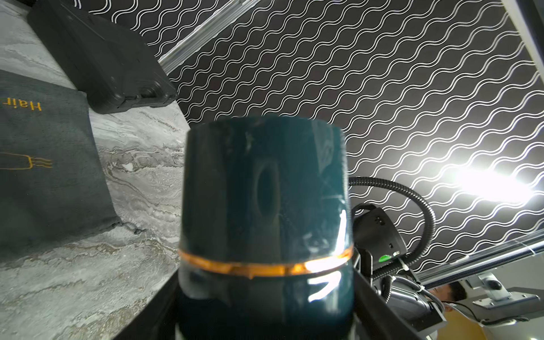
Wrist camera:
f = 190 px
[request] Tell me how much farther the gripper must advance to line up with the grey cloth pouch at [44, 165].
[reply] 17.1cm
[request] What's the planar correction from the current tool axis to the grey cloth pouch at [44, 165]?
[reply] 31.1cm left; 3.6cm down
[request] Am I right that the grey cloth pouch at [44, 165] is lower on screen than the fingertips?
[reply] no
